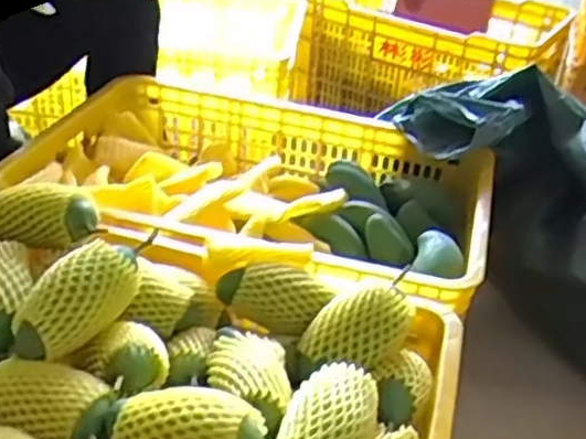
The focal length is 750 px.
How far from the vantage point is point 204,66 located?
1358 mm

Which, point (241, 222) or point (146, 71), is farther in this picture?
point (146, 71)

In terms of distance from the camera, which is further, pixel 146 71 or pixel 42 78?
pixel 146 71

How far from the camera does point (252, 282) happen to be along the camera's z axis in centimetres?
74.4

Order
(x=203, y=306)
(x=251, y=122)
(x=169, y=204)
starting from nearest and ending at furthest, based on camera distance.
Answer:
(x=203, y=306), (x=169, y=204), (x=251, y=122)

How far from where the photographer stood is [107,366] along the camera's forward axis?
0.633 metres

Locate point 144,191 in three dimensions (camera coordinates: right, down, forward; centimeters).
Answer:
(-17.5, -3.3, 90.2)

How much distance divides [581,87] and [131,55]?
833 millimetres

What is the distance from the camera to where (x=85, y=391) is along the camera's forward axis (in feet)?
1.960

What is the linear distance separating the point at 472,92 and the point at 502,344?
0.392 m

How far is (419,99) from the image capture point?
1136 mm

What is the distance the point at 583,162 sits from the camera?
1.034 m

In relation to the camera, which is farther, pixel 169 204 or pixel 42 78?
pixel 42 78

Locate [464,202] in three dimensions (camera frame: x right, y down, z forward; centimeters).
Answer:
(24.4, -2.5, 106.5)

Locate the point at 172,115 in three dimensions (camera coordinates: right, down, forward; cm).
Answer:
(-18.9, -16.4, 121.4)

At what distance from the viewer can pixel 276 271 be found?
745mm

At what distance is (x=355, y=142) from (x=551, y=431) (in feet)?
1.752

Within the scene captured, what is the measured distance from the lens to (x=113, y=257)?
0.668m

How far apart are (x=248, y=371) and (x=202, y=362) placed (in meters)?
0.078

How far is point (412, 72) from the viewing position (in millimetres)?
1648

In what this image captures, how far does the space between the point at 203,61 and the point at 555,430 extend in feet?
2.794

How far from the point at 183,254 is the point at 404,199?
437mm

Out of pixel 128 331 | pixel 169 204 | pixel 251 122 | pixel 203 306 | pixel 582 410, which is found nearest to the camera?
pixel 128 331
